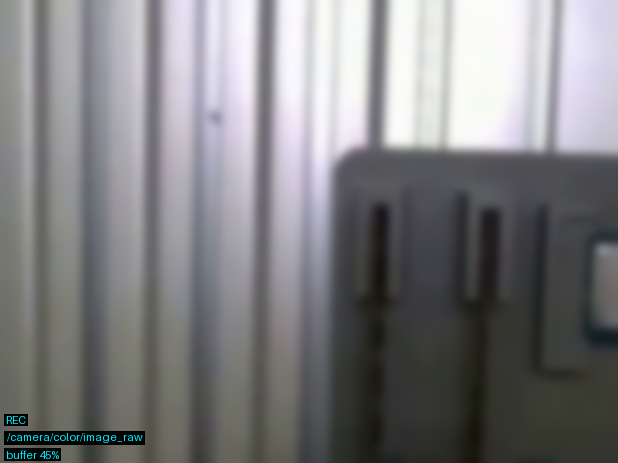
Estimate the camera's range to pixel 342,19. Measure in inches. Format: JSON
{"result_in": 11.4}
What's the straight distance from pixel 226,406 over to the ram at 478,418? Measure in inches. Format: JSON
{"result_in": 3.6}
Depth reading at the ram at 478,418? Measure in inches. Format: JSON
{"result_in": 11.0}
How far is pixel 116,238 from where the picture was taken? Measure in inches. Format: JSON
{"result_in": 11.9}
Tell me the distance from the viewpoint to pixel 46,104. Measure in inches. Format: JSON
{"result_in": 11.9}
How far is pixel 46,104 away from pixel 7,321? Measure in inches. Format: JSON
{"result_in": 3.1}
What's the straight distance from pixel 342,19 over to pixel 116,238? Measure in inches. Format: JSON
{"result_in": 4.4}
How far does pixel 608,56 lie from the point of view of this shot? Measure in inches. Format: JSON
{"result_in": 11.1}
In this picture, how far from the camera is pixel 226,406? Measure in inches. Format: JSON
{"result_in": 11.8}
